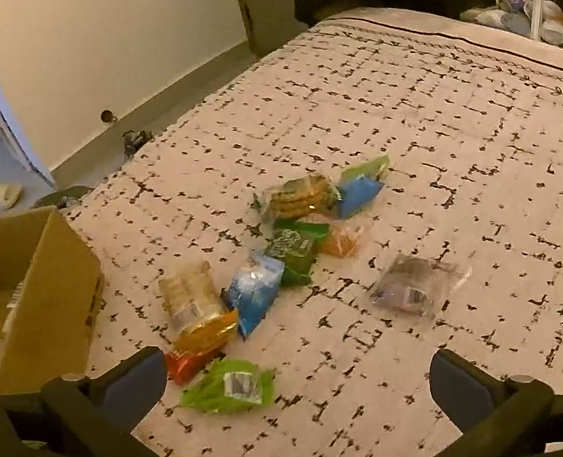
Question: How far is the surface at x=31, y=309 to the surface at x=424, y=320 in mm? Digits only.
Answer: 267

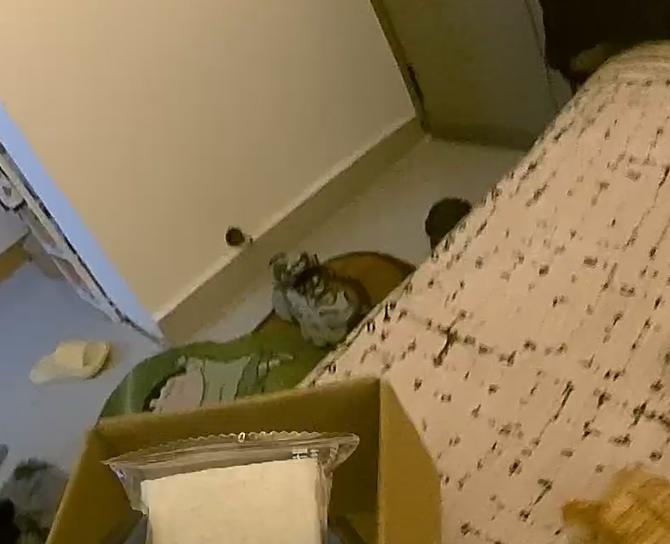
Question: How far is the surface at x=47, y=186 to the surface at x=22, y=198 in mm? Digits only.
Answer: 221

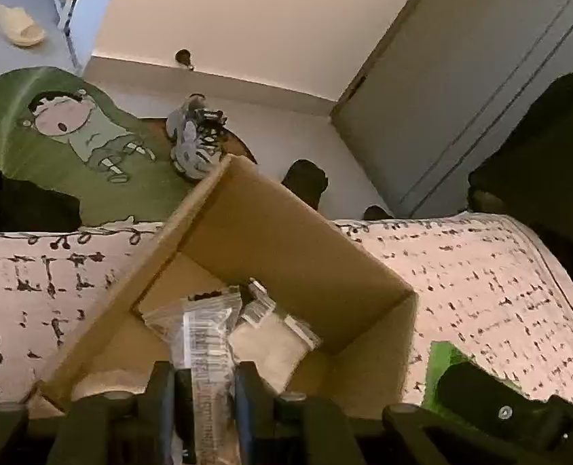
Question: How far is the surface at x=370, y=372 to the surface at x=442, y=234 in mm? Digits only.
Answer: 327

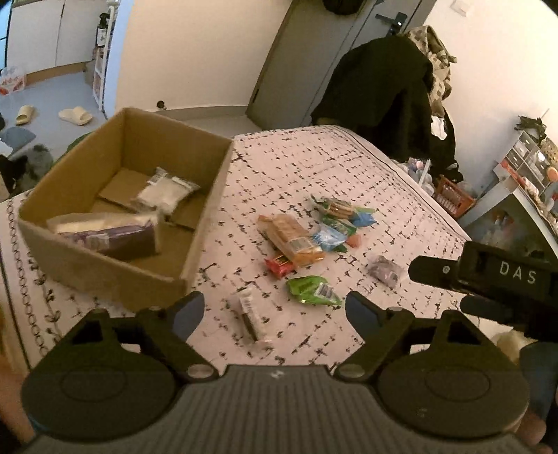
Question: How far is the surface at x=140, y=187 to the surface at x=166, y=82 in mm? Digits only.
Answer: 1134

